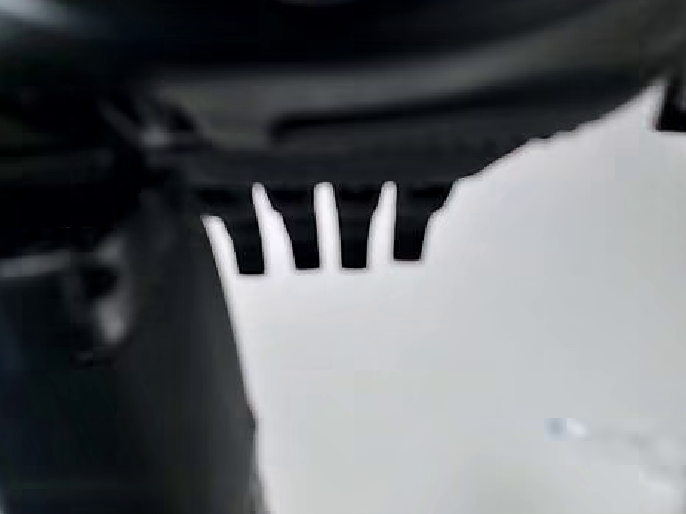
Depth to point <417, 169>, please. [centimetres] Format: JSON
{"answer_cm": 7.4}
Depth to point <504, 137>, please. [centimetres] Format: JSON
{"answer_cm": 6.4}
Depth to point <350, 101>, please. [centimetres] Format: JSON
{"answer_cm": 5.6}
